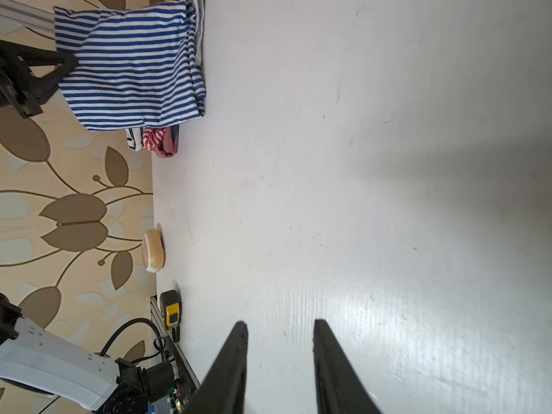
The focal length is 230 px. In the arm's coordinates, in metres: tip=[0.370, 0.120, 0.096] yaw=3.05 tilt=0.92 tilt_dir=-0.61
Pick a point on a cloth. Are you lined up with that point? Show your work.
Cloth: at (134, 84)
Going straight down, the gripper lands at: (378, 281)
Gap right in the picture ≈ -0.378 m
Gap up in the picture ≈ 0.217 m
Picture right, in the arm's axes = (cos(yaw), sin(yaw)) = (cos(3.05), sin(3.05)) = (-0.996, 0.091)
Picture up, in the arm's axes = (-sin(yaw), cos(yaw)) = (-0.091, -0.996)
Move = gap right × picture right + gap up × picture up = -0.378 × (-0.996, 0.091) + 0.217 × (-0.091, -0.996) = (0.357, -0.251) m
Target = tip + move = (0.370, 0.120) + (0.357, -0.251) = (0.727, -0.131) m
Length of the move = √(0.357² + (-0.251)²) = 0.436 m
Lined up (within 0.02 m)? 0.436 ≥ 0.02, so no
